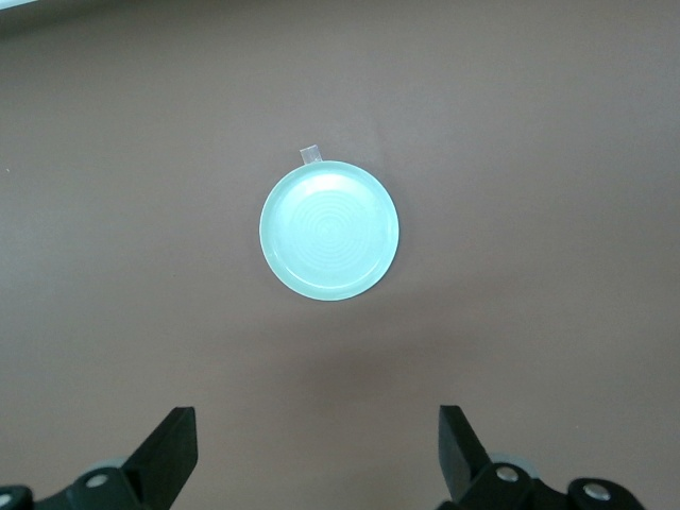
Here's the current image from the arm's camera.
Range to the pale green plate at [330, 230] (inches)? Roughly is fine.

About 22 in

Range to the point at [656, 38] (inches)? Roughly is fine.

About 20 in

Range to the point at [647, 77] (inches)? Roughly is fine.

About 21 in

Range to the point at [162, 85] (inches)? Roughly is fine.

About 22 in

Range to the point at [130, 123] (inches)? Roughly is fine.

About 22 in

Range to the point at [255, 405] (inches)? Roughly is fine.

About 23 in

